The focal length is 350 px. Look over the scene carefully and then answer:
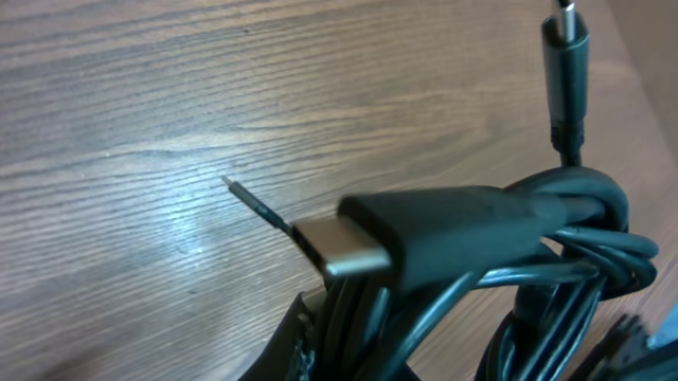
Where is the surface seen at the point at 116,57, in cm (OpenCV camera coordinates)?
(-15.9, -9.5, 24.2)

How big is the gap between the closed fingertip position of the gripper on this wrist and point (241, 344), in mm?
176

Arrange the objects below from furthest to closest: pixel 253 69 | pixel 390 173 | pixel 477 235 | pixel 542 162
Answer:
1. pixel 542 162
2. pixel 390 173
3. pixel 253 69
4. pixel 477 235

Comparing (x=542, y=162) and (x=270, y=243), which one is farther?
(x=542, y=162)

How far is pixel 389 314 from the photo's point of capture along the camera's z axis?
0.068m

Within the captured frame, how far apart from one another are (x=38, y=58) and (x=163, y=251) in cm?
14.8

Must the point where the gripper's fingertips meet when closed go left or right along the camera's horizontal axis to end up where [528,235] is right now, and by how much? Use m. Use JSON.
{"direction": "right", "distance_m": 0.040}

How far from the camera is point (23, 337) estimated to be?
0.620 feet

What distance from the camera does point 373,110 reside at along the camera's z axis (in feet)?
1.130

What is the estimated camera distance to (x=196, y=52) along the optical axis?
0.888ft

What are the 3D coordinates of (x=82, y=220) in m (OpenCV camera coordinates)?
(-0.161, 0.018, 0.212)

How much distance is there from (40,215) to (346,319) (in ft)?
0.735

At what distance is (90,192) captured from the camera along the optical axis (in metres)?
0.218

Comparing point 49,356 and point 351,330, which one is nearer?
point 351,330

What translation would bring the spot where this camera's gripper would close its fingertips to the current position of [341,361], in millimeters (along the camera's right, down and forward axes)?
(1, 1, -26)

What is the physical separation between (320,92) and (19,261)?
0.244m

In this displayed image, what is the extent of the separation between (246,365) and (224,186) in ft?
0.422

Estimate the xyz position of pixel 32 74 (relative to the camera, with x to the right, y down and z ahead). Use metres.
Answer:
(-0.196, -0.074, 0.217)

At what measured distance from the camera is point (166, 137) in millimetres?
247

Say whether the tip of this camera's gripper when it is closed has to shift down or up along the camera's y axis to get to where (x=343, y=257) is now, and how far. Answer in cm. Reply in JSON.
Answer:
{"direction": "up", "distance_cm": 2.3}

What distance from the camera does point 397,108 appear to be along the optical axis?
360 mm

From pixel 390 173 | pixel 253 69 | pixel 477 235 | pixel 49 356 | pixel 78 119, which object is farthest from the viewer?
pixel 390 173

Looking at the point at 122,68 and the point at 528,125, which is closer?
the point at 122,68

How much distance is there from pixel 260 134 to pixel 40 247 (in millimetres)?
158

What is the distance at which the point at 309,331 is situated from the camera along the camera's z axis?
0.241 ft

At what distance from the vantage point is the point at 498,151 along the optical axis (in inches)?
16.80

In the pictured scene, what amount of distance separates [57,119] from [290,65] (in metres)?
0.177
